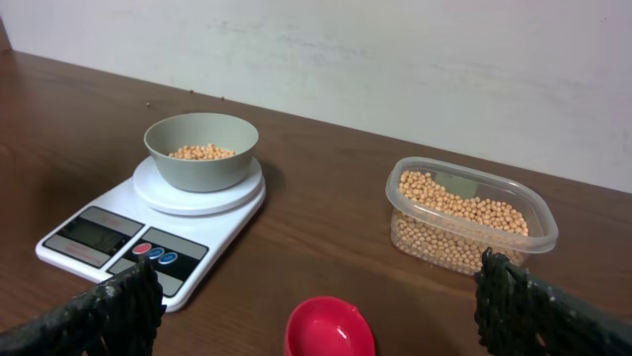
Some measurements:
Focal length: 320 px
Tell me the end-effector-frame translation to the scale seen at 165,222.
left 14.5 cm, down 10.0 cm, forward 19.2 cm
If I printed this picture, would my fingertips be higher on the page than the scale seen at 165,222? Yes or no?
no
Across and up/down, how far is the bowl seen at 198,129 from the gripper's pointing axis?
left 14.3 cm, down 3.9 cm
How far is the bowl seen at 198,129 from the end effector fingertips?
about 34.3 cm
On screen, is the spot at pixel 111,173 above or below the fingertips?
above
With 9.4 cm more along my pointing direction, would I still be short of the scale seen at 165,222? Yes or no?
yes
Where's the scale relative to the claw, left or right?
left
